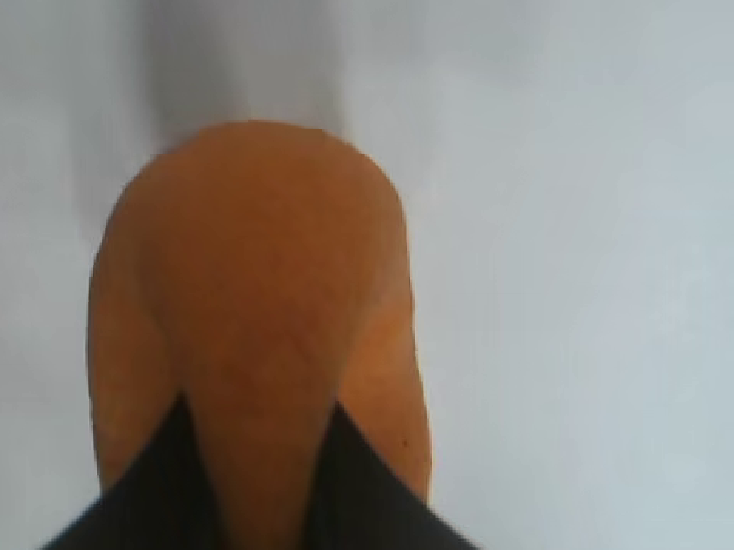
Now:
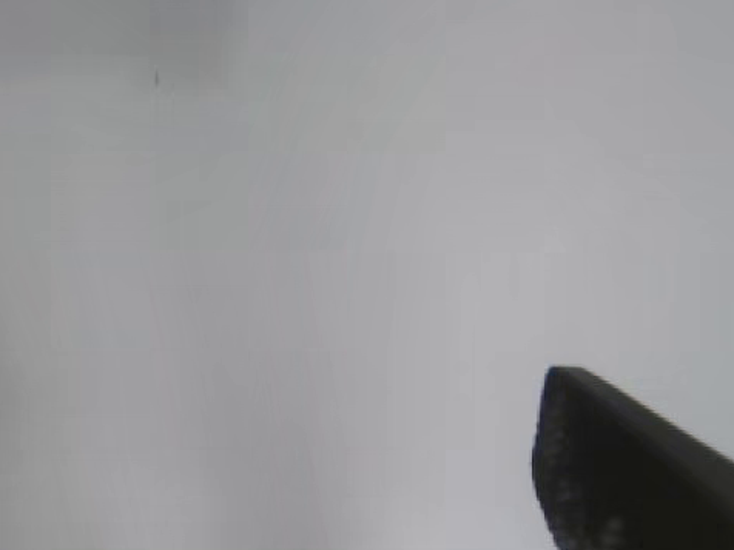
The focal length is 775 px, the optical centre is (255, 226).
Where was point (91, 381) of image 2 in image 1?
hidden
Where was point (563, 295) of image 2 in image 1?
out of view
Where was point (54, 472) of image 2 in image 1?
hidden
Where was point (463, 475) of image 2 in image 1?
out of view
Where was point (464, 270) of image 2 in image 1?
out of view
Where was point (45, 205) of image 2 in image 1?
hidden
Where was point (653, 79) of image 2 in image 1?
out of view
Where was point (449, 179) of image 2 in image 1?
out of view
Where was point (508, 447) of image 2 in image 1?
out of view
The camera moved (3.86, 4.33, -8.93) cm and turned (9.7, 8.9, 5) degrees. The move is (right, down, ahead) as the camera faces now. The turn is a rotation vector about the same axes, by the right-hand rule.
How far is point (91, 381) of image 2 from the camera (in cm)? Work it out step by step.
Same point in image 1: hidden, so can't triangulate
Estimated depth: about 29.7 cm
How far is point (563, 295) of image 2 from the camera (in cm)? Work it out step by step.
Same point in image 1: out of view, so can't triangulate
Estimated depth: about 29.7 cm
